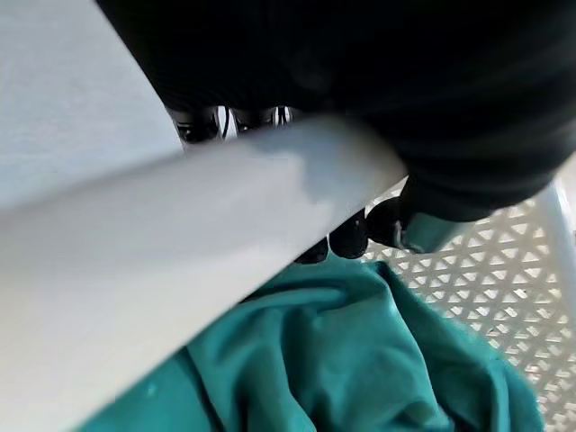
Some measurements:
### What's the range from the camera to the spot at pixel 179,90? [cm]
Approximately 7.8 centimeters.

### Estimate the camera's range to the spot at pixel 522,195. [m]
Maybe 0.066 meters.

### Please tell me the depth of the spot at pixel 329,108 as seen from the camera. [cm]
The spot at pixel 329,108 sits about 6.8 centimeters away.

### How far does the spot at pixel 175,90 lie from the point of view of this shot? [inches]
Depth: 3.1 inches.

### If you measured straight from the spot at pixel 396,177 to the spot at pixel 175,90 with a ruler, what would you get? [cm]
It comes to 6.9 centimeters.

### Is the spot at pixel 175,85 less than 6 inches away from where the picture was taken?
yes

